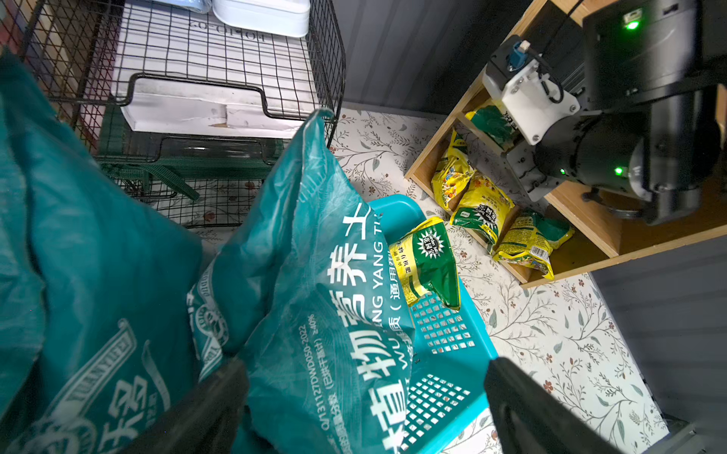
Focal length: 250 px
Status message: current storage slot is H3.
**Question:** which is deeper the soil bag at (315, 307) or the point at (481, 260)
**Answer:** I'd go with the point at (481, 260).

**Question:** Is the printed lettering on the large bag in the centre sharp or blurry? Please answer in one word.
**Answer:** Sharp

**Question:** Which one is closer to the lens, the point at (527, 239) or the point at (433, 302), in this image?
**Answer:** Closer: the point at (433, 302)

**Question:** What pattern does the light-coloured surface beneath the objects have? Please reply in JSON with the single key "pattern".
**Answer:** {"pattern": "leafy branches"}

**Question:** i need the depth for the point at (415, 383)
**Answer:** Around 357 mm.

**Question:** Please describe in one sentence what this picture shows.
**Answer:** A robot arm is positioned near a wooden shelf holding yellow and green packets, beside large teal bags printed with Chinese text, a basket containing a similar packet, and a black wire rack.

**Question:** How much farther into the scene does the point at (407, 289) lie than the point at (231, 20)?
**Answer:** Roughly 89 mm farther from the camera.

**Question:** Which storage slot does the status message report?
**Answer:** The status message reports storage slot H3.

